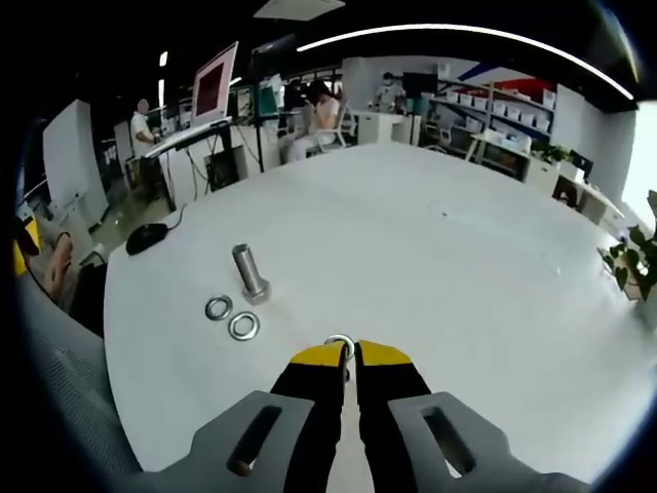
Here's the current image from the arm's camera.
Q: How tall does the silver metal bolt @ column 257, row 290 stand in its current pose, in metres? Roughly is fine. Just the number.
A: 0.07
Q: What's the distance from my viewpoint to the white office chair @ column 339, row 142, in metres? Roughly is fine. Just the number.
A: 2.11
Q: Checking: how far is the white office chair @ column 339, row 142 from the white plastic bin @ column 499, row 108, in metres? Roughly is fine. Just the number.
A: 4.10
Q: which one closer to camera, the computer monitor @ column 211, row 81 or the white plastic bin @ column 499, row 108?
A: computer monitor
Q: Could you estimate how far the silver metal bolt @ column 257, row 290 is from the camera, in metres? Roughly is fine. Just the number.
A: 0.22
